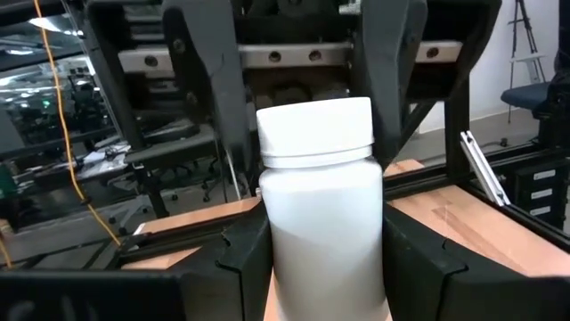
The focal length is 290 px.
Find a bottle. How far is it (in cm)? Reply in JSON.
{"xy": [319, 179], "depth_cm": 7.8}
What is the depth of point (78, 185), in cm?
172.4
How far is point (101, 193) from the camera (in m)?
2.911
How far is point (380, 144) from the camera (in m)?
0.102
